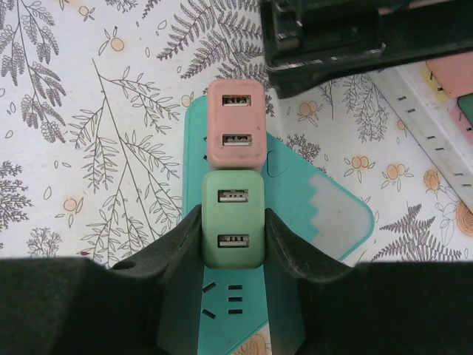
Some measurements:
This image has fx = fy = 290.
### Ignore everything else; how wide is the green plug seen at (x=233, y=194) in inches? Leave out the unit.
1.0

### How long does the green plug seen at (x=233, y=194) measure from end to end in inches? Leave out the unit.
1.6

### Need depth of the teal socket strip seen at (x=325, y=214) from the camera. (in inches) Leave out the unit.
6.7

### Can you tell how far the green plug seen at (x=233, y=194) is from the camera in inches? Leave out the unit.
4.8

